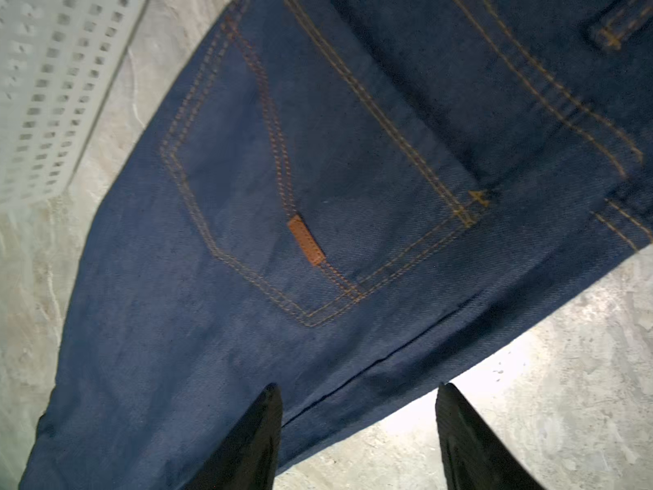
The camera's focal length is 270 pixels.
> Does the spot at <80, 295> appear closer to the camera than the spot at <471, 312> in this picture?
No.
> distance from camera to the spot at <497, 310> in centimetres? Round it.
~14cm.
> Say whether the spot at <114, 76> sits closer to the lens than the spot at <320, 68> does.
No.
